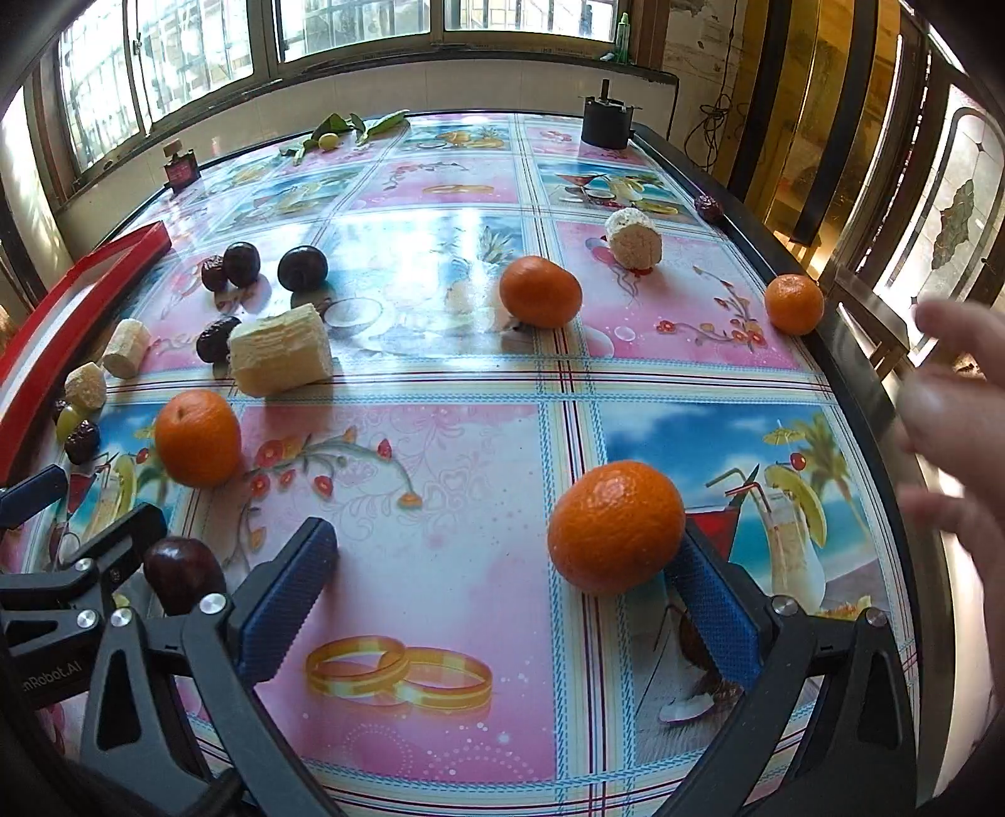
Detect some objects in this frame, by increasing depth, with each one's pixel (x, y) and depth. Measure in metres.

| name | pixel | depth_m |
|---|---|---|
| peeled banana piece | [291, 349] | 0.125 |
| dark red grape | [211, 345] | 0.141 |
| dark red grape | [303, 268] | 0.168 |
| dark red grape | [213, 278] | 0.176 |
| dark red grape | [241, 264] | 0.176 |
| black cylindrical motor | [607, 121] | 0.332 |
| green leaf | [334, 123] | 0.372 |
| green leaf | [387, 122] | 0.379 |

